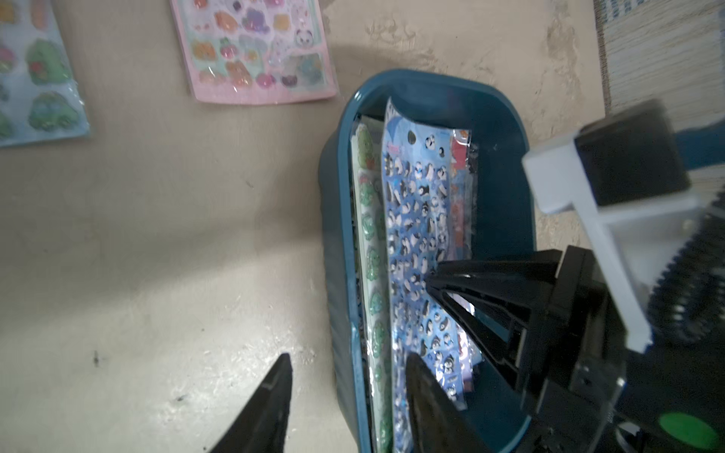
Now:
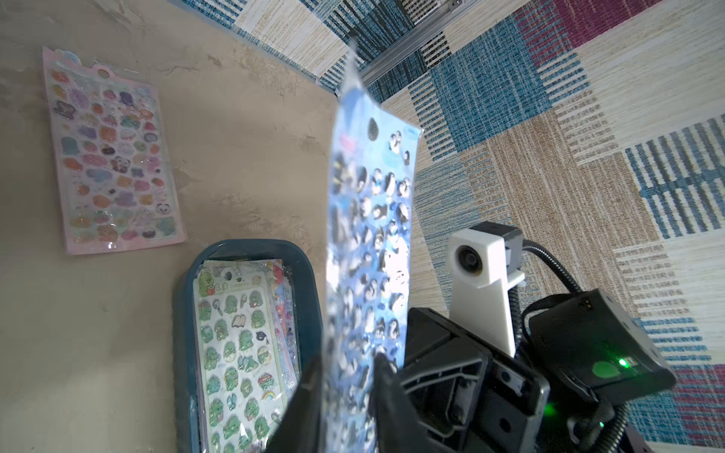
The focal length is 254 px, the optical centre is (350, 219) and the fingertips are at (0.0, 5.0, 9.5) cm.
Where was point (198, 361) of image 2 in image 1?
[359, 264]
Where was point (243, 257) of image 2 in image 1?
[415, 120]
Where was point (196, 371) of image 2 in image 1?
[357, 280]
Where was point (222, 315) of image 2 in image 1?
[384, 203]
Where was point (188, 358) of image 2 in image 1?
[346, 262]
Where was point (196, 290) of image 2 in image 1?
[355, 155]
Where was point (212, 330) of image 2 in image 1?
[373, 223]
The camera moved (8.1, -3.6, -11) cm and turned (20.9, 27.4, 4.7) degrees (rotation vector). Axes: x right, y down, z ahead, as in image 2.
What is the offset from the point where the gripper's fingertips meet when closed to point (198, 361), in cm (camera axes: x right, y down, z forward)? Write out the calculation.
Match in image 1: (359, 264)
Lens distortion: small, but non-square pixels can throw off triangulation
Depth by eye ≈ 23.6 cm
Right of the camera ≈ -14.1 cm
Down from the camera ≈ 12.4 cm
Offset = (right, down, depth) - fingertips = (-14.1, 12.4, 23.6) - (0.0, 5.0, 9.5) = (-14.1, 7.4, 14.1) cm
Would the fingertips close on that exact spot? no
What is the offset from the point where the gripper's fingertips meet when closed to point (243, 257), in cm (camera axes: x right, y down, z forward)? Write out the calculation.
Match in image 1: (415, 120)
Lens distortion: small
Corrected for the turn = (415, 120) rotated by (-20.9, -27.4, -4.7) degrees = (286, 219)
Shift in x = 286 - 243 = 43 px
Pixels from centre = 286 - 350 = -64 px
Depth = (focal length * move right - pixels from centre * move ahead) / shift = (254 * 8.1 - (-64) * (-11)) / 43 = (2057.4 - 704) / 43 = 1353.4 / 43 = 31.5 cm
Right of the camera ≈ -13.3 cm
Down from the camera ≈ 4.4 cm
Offset = (right, down, depth) - fingertips = (-13.3, 4.4, 31.5) - (0.0, 5.0, 9.5) = (-13.3, -0.6, 22.0) cm
Would the fingertips close on that exact spot? no
